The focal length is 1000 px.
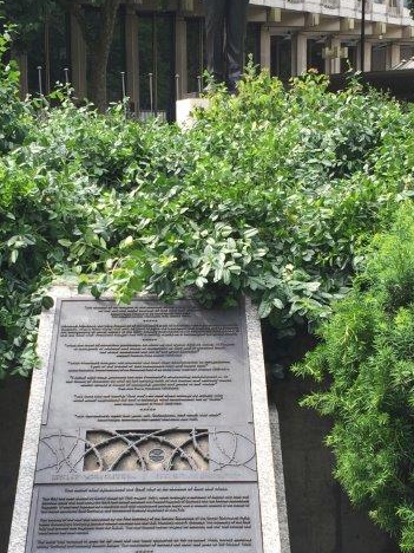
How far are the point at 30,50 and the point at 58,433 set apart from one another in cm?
2277

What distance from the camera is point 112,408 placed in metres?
4.17

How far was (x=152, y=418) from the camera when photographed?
163 inches

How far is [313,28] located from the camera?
47.6 metres

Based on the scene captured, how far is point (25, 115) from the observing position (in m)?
6.82

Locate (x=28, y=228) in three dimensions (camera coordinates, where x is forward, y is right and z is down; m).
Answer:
(5.17, -0.92, -0.25)

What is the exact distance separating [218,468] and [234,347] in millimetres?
683

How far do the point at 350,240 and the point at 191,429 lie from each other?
4.81 ft

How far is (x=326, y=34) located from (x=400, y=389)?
4783 cm

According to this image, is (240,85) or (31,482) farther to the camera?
(240,85)

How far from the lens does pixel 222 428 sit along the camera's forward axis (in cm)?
409

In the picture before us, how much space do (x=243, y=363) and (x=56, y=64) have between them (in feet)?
96.7

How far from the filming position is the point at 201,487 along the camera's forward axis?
3883mm

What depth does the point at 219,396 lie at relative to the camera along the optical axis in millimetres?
4227

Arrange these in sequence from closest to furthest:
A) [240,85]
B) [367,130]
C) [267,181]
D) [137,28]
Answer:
[267,181]
[367,130]
[240,85]
[137,28]

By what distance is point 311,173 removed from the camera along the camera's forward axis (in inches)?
252

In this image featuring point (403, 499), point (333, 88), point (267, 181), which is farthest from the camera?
point (333, 88)

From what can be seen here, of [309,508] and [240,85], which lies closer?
[309,508]

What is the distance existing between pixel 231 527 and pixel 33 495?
0.76 metres

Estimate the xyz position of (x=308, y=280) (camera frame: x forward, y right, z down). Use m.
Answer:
(4.85, 0.49, 0.02)

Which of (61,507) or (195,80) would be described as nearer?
(61,507)

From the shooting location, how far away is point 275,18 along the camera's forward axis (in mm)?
42053

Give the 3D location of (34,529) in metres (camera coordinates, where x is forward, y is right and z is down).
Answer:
(3.69, -0.64, 0.93)
